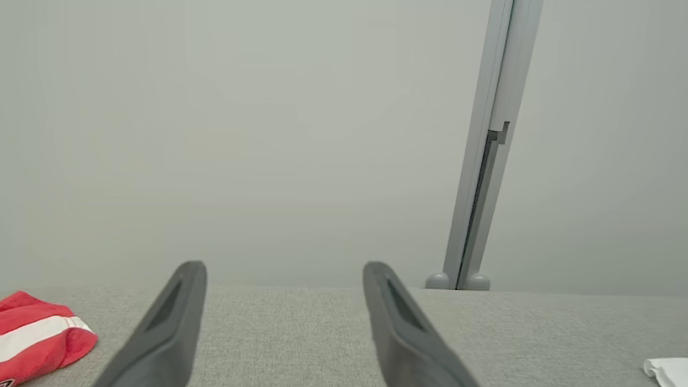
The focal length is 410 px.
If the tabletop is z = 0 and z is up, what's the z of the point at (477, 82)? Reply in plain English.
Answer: Its height is 20.0cm.
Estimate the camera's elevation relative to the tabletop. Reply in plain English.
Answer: It's 20.2cm up.
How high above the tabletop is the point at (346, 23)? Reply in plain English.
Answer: It's 27.5cm up.
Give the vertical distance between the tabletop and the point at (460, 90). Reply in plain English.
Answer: Its height is 18.8cm.
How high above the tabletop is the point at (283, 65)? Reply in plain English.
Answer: Its height is 21.9cm.
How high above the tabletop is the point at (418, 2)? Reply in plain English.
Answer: It's 30.2cm up.
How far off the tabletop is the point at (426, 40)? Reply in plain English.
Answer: Its height is 25.5cm.
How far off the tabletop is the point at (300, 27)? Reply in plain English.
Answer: Its height is 26.9cm.
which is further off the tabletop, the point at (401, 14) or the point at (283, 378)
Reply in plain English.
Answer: The point at (401, 14) is higher.
